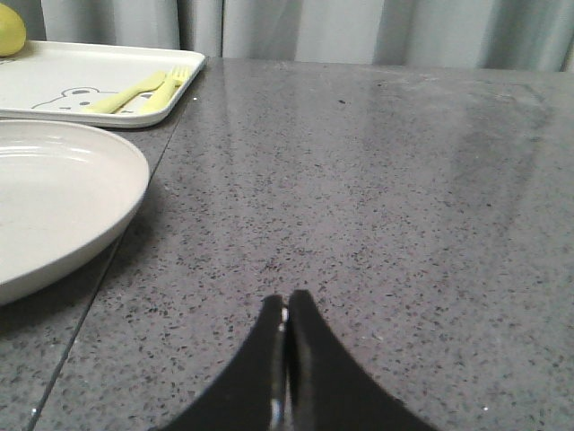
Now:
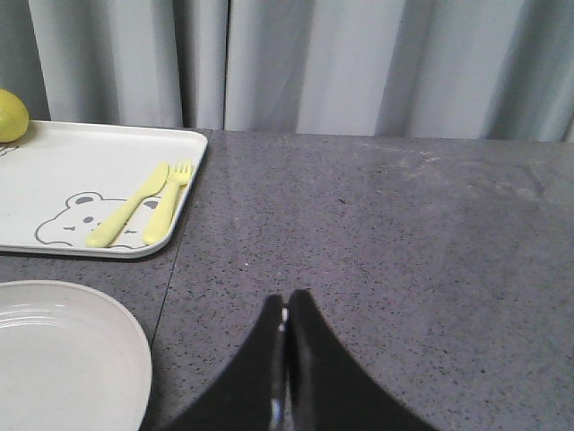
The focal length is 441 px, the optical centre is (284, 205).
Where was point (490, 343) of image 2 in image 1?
[496, 189]
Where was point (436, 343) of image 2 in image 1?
[441, 188]
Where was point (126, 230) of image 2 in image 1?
[123, 110]
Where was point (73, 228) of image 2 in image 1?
[69, 108]
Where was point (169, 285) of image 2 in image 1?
[167, 147]
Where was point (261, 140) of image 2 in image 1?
[259, 64]
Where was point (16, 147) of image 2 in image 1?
[13, 60]
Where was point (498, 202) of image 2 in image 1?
[499, 105]
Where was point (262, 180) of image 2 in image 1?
[261, 87]
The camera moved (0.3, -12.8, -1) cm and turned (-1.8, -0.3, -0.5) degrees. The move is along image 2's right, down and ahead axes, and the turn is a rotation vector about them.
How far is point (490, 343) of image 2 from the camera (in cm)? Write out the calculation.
Same point in image 1: (496, 189)
Lens distortion: small
Without the rotation = (496, 189) rotated by (1.8, 0.3, 0.5) degrees = (499, 177)
Parallax in y = 177 − 343 = -166 px
Pixels from centre = 177 − 205 = -28 px
Depth = (focal length × move down − pixels from centre × move ahead) / parallax = (441 × (-12.8) − (-28) × (-1)) / (-166) = (-5644.8 − 28) / (-166) = -5672.8 / (-166) = 34.2 cm
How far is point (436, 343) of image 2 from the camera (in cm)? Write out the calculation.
Same point in image 1: (441, 188)
Lens distortion: small
Without the rotation = (441, 188) rotated by (1.8, 0.3, 0.5) degrees = (444, 175)
Parallax in y = 175 − 343 = -168 px
Pixels from centre = 175 − 205 = -30 px
Depth = (focal length × move down − pixels from centre × move ahead) / parallax = (441 × (-12.8) − (-30) × (-1)) / (-168) = (-5644.8 − 30) / (-168) = -5674.8 / (-168) = 33.8 cm
